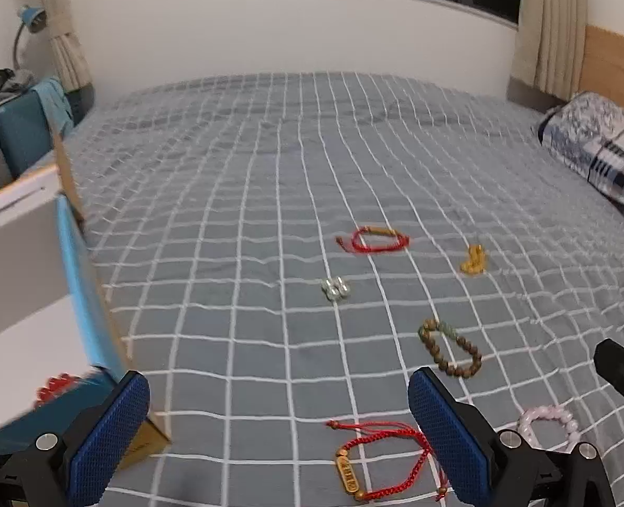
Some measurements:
the open blue box at (18, 341)/the gold tag at (348, 473) farther from lens:
open blue box
pixel (212, 278) vs the grey checked bedspread at (259, 215) farther:
grey checked bedspread at (259, 215)
nearest to cam (pixel (332, 316)|pixel (202, 405)):
pixel (202, 405)
sensor-to-pixel (504, 259) distance (meters):
0.38
